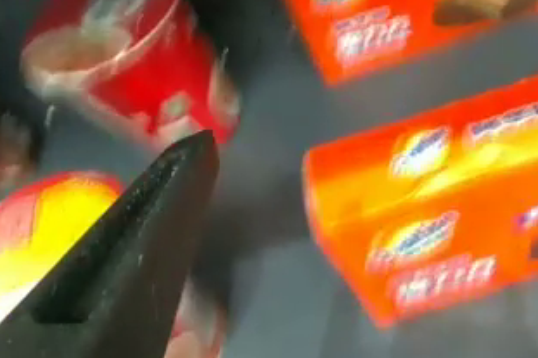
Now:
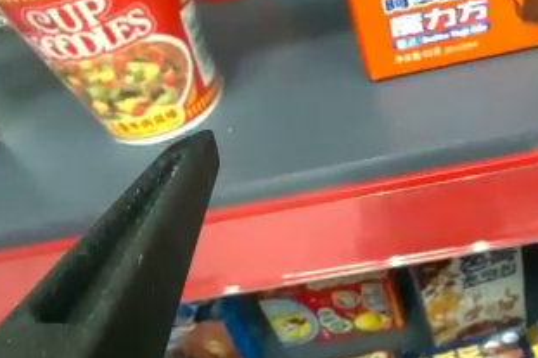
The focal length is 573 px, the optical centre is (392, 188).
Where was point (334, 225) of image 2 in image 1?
out of view
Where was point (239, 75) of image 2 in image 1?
[237, 297]
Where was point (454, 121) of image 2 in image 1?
out of view
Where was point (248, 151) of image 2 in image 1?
out of view
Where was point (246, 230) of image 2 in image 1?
out of view
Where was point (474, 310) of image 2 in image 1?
hidden
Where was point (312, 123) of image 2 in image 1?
out of view
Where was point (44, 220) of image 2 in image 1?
out of view
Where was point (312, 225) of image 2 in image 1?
out of view
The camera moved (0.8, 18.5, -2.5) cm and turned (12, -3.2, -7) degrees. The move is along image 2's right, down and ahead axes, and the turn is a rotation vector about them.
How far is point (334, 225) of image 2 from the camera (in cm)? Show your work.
Match in image 1: out of view, so can't triangulate
Depth by eye: about 25.4 cm
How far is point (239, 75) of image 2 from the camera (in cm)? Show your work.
Match in image 1: (237, 297)
Lens distortion: small
Without the rotation = (237, 297) rotated by (-12, 3.2, 7) degrees = (242, 406)
Parallax in y = 406 - 75 = 331 px
Pixels from centre = 406 - 188 = 218 px
Depth = (focal length * move down - pixels from centre * move ahead) / parallax = (573 * 18.5 - 218 * (-2.5)) / 331 = (10600.5 - (-545)) / 331 = 11145.5 / 331 = 33.7 cm
